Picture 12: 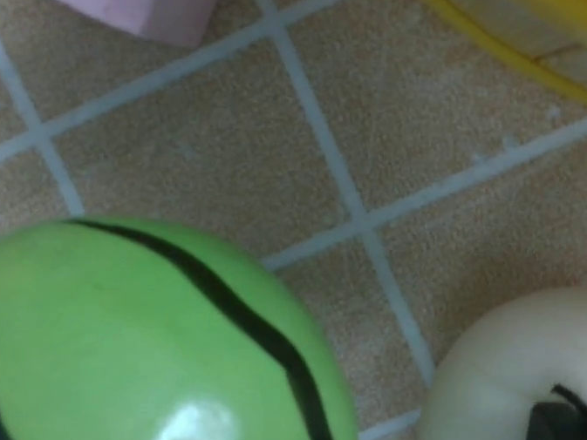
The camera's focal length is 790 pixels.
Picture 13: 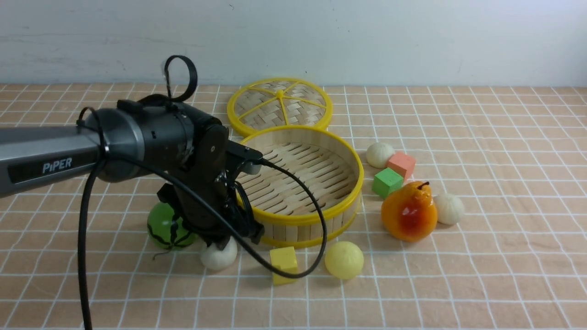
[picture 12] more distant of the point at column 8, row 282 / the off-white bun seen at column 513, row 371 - The off-white bun seen at column 513, row 371
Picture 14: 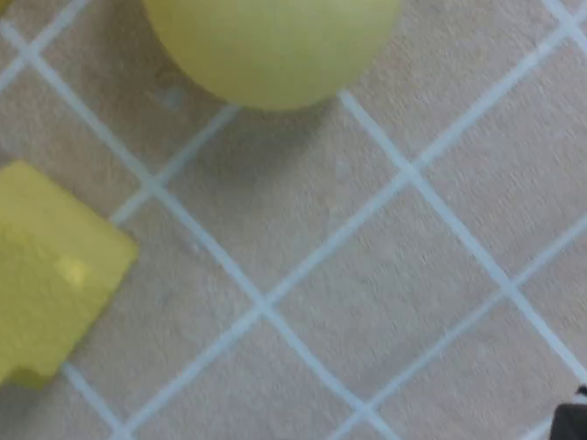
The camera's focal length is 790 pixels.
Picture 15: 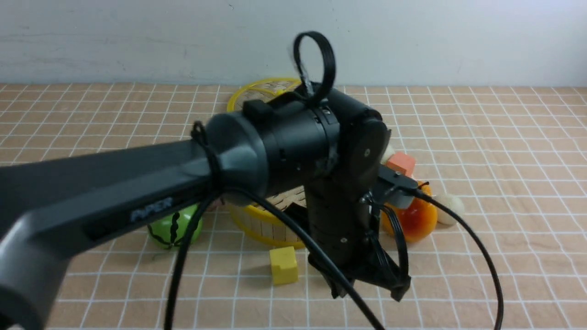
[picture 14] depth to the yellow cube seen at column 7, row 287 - 0.161 meters
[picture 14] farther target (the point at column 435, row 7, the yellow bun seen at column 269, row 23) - The point at column 435, row 7
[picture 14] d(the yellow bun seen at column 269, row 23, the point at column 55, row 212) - 0.064 meters
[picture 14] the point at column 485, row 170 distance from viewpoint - 0.202 meters
